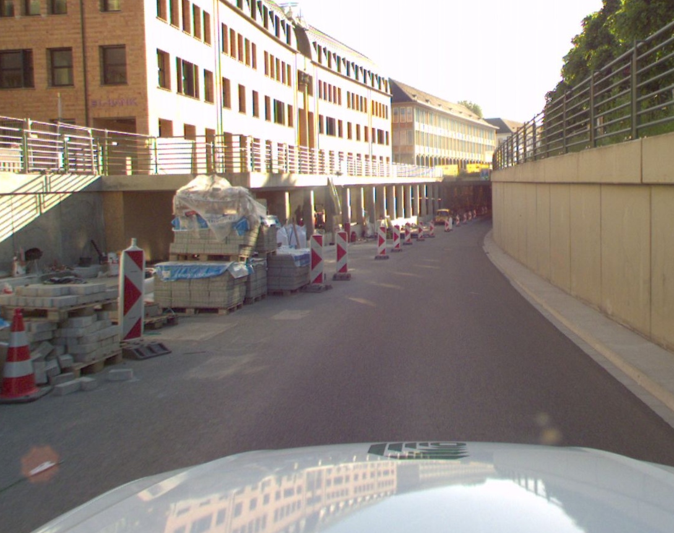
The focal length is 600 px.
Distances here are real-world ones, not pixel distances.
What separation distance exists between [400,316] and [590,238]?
10.4ft

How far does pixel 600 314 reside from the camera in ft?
27.1

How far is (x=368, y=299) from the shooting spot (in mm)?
11260

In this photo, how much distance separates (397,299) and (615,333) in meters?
4.86

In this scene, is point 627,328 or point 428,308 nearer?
point 627,328

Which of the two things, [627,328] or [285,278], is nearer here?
[627,328]

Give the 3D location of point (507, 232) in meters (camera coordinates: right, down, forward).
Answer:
(6.50, -1.28, 21.94)

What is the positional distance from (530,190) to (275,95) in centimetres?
4132

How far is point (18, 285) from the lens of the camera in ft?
20.6

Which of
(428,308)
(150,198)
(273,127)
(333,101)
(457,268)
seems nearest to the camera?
(428,308)

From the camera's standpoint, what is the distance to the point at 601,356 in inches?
247

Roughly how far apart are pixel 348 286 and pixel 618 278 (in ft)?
22.8

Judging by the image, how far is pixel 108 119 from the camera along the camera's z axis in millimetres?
33954

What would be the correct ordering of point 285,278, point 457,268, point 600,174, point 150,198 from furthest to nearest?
point 150,198 > point 457,268 > point 285,278 > point 600,174

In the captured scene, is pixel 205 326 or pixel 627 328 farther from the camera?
pixel 205 326

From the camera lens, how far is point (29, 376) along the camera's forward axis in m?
5.69

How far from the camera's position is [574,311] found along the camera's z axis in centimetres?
865

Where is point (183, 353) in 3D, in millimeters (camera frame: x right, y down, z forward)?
(-1705, 957, 7284)

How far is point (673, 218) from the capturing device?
5.66 m

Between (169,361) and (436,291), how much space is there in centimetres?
665

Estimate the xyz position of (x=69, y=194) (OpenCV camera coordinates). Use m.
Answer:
(-8.00, -2.23, 19.29)

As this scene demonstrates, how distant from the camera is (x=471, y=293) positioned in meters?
11.9

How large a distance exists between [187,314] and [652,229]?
7.05 metres
